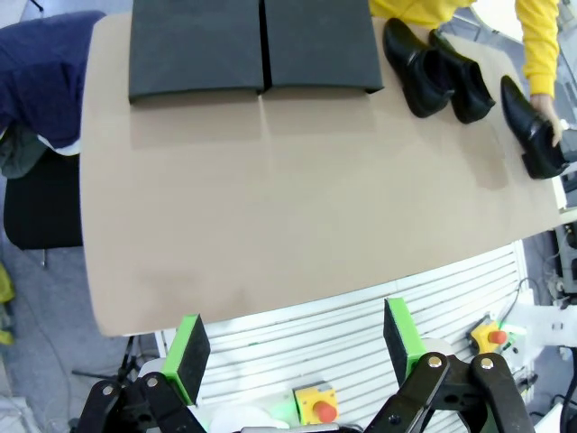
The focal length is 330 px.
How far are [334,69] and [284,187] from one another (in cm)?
22.4

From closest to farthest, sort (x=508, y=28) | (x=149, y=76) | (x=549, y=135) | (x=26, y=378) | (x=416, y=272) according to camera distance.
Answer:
(x=149, y=76) < (x=416, y=272) < (x=549, y=135) < (x=508, y=28) < (x=26, y=378)

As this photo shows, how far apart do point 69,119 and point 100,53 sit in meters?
0.46

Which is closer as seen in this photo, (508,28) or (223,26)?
(223,26)

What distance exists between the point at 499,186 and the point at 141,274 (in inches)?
31.14

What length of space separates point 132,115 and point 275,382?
0.57 metres

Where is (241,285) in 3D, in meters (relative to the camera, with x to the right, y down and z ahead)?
(-0.075, 0.097, 0.493)

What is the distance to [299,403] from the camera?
1.869 ft

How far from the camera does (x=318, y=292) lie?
52.5 cm

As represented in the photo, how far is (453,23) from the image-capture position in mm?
2086

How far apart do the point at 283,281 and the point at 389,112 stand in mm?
400

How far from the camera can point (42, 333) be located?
1083 millimetres

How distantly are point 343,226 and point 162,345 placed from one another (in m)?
0.41

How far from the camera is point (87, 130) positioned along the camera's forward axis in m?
0.46

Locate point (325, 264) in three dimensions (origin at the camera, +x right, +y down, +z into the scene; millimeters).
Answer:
(59, 70, 536)

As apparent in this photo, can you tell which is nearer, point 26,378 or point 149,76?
point 149,76

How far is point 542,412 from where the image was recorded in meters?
1.76

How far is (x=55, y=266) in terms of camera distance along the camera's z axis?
3.774 feet

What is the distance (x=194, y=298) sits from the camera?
1.543 ft

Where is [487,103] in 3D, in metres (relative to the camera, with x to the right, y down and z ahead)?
(0.441, -0.265, 0.607)

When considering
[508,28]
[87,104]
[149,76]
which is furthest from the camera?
[508,28]

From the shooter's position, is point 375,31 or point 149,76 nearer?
point 149,76

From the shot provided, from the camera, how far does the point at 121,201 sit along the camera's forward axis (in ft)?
1.51
